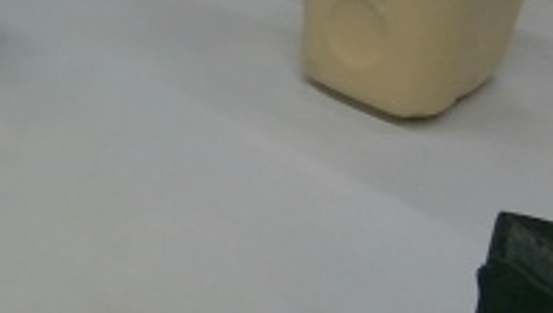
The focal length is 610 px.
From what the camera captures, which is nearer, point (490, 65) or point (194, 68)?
point (490, 65)

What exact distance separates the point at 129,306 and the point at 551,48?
0.911 feet

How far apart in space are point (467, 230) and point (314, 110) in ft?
0.329

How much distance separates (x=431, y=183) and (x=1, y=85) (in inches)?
9.27

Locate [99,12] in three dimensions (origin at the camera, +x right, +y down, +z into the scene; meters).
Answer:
(-0.121, -0.098, 0.407)

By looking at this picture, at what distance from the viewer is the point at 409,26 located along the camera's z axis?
27.5 centimetres

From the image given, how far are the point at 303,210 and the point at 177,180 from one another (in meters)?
0.058

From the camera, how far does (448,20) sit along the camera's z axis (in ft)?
0.898

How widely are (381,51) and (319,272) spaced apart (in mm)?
112

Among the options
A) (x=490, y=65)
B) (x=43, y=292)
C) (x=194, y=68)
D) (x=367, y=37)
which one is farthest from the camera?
(x=194, y=68)

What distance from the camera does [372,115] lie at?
1.030 ft

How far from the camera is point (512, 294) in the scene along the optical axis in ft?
0.299

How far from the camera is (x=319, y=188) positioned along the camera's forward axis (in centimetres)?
26.9

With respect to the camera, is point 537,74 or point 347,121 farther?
point 537,74

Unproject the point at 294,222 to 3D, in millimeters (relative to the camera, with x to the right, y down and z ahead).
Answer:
(6, 27, 252)

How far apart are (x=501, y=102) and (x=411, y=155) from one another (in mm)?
66

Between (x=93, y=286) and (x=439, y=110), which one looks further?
(x=439, y=110)

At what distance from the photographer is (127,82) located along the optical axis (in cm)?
33.6

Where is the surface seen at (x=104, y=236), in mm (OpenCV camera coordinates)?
(-70, 32, 240)

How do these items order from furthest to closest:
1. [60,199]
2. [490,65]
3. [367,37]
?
[490,65] → [367,37] → [60,199]

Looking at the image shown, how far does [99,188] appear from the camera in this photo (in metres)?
0.263

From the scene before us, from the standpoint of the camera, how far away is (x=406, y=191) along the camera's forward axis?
27.0 centimetres

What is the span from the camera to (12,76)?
1.115 feet
